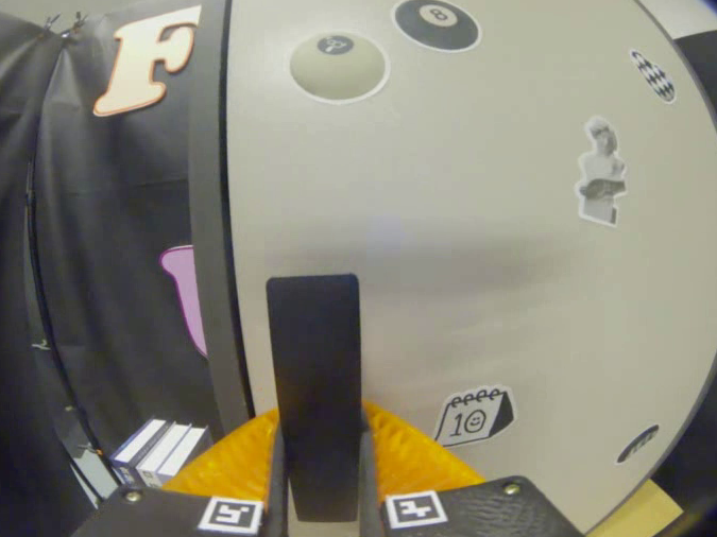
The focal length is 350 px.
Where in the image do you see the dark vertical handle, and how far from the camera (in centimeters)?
[313, 375], 11.0 centimeters

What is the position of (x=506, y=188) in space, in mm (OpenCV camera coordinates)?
(67, -41, 144)

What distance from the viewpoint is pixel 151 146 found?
56.8 centimetres

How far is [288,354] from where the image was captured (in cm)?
10.9

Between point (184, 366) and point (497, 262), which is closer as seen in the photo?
point (497, 262)

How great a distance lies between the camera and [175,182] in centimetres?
58.6

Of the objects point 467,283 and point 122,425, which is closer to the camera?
point 467,283

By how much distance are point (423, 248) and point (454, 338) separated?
0.049 meters

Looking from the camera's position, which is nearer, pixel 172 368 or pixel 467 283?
pixel 467 283

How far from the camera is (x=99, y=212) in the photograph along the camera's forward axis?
1.890 feet

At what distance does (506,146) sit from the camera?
142 millimetres

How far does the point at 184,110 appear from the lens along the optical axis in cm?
56.1

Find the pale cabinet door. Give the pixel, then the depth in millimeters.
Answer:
[487,237], 146 millimeters

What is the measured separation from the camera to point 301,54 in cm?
12.8

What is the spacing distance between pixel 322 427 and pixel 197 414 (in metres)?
0.699

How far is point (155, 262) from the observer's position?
0.607 m

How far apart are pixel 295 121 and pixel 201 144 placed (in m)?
0.041

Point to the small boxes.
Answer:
(159, 452)

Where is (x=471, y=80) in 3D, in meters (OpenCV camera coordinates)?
(0.056, -0.102, 0.137)

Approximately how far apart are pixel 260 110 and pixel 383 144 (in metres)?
0.055
